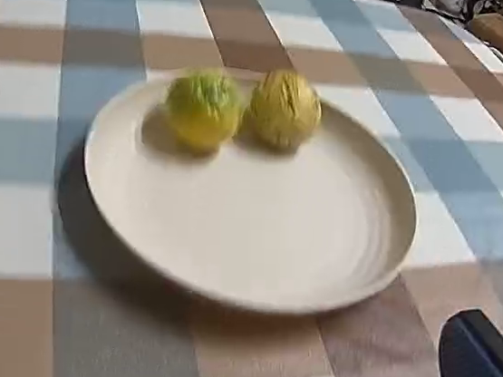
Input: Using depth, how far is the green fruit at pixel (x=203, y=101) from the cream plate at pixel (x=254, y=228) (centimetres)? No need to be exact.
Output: 9 centimetres or so.
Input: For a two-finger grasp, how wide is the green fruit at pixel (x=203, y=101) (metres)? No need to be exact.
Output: 0.05 metres, roughly.
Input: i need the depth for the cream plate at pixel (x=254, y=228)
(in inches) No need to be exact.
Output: About 14 inches from the camera.
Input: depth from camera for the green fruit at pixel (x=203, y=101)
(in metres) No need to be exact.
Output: It's roughly 0.38 metres from the lens.
